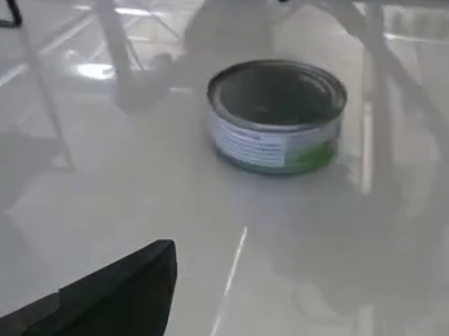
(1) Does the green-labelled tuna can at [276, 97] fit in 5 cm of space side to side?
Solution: No.
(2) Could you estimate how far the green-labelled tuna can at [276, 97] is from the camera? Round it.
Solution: 25 cm.
